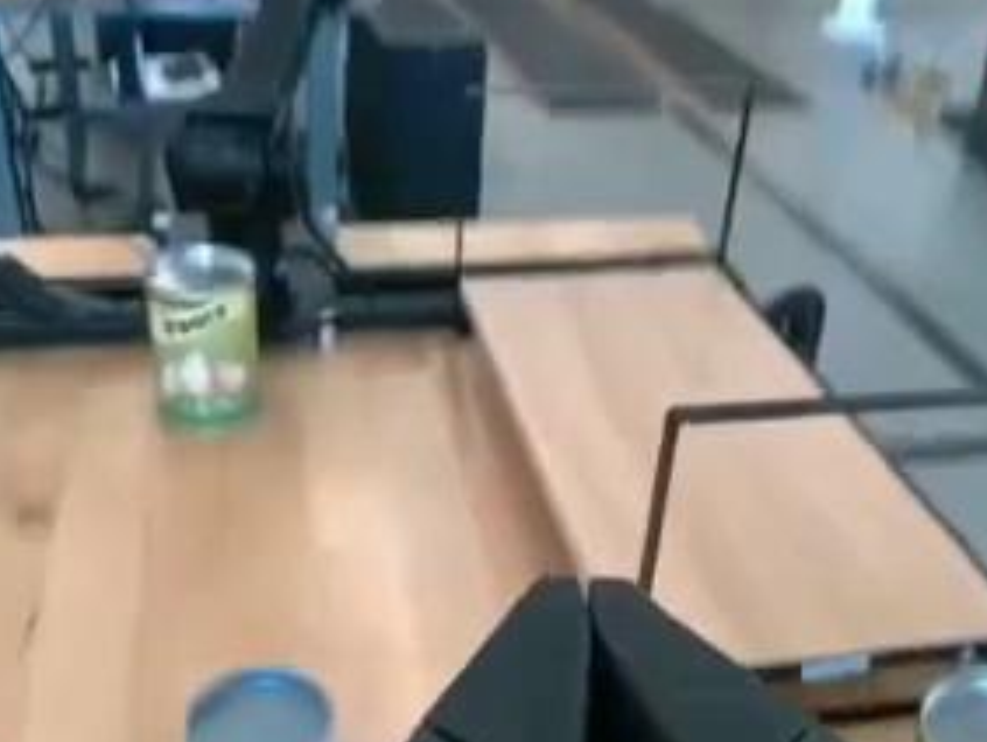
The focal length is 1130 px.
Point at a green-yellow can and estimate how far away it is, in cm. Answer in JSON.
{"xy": [204, 271], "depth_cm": 69.2}
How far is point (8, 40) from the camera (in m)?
1.90
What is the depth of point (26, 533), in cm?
63.5
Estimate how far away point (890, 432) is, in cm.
240.5
